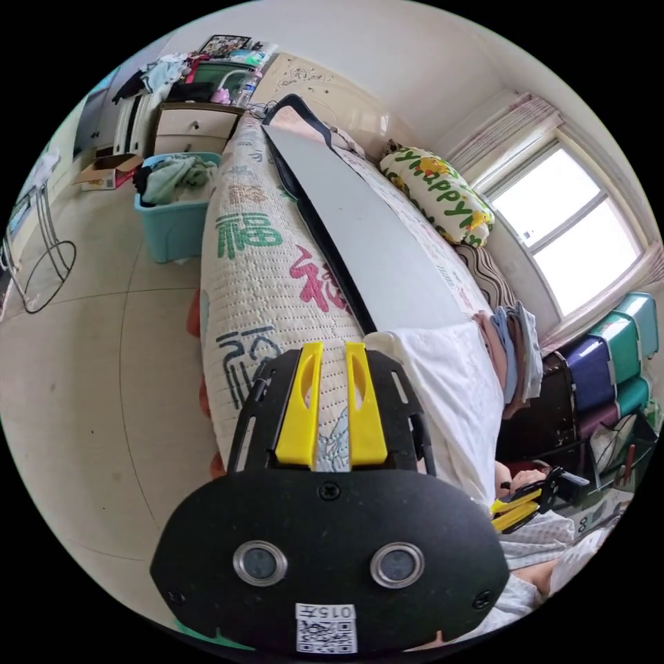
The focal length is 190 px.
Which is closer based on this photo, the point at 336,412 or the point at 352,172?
the point at 336,412

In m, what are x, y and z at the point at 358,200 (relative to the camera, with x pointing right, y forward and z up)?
(0.082, 0.540, 0.451)

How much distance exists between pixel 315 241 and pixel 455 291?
662mm

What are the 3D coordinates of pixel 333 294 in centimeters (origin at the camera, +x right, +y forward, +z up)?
(0.0, 28.5, 6.5)

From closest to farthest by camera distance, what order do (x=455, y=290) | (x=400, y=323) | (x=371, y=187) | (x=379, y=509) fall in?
(x=379, y=509)
(x=400, y=323)
(x=455, y=290)
(x=371, y=187)

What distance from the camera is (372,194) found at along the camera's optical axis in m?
0.69

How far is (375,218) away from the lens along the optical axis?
52.7 centimetres

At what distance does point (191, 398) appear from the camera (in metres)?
0.50

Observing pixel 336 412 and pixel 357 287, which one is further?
pixel 357 287

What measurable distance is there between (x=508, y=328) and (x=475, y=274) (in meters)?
1.04

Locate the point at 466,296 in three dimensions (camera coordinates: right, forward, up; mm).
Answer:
(642, 798, 201)

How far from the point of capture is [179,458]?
0.40 m

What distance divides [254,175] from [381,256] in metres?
0.38

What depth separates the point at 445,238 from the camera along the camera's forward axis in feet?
4.55

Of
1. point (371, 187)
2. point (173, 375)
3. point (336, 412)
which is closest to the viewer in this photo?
point (336, 412)

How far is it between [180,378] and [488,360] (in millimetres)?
1037

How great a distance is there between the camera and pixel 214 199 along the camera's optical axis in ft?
0.98

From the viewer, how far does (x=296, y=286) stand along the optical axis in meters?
0.25

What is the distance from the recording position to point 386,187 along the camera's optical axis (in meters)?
1.08

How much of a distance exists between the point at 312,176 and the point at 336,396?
597mm

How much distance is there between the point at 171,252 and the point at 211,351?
74.8 cm

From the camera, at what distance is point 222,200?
28.5 cm

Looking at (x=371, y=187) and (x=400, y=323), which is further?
(x=371, y=187)
